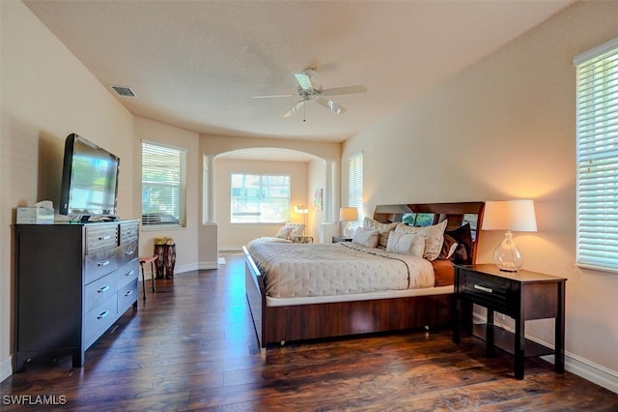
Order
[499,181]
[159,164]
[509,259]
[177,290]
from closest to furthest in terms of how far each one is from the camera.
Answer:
[509,259]
[499,181]
[177,290]
[159,164]

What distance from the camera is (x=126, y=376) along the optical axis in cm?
217

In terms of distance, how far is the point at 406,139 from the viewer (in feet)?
14.6

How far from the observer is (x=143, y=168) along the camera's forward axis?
5.19 m

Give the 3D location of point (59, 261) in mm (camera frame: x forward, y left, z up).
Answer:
(2250, 1852, -412)

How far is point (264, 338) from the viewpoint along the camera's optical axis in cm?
255

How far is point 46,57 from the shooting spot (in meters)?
2.59

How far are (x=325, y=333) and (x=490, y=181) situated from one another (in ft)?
7.25

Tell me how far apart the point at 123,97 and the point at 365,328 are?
4.26 m

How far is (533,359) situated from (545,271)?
73 cm

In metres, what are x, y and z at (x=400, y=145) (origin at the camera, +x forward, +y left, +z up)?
(4.61, -1.39, 0.92)

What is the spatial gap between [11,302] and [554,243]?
413 cm

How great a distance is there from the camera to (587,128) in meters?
2.22

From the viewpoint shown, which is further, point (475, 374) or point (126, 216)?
point (126, 216)

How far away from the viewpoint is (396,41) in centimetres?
273

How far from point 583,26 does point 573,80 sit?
14.9 inches

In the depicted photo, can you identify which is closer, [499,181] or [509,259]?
[509,259]

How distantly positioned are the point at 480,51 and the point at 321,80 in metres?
1.64

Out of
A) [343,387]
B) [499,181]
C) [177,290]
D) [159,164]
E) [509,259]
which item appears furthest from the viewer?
[159,164]

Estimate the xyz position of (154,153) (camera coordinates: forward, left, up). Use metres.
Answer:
(5.35, 2.73, 0.93)

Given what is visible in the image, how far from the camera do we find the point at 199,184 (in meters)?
6.03

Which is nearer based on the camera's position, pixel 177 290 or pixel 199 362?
pixel 199 362

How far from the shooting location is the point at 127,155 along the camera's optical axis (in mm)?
4797
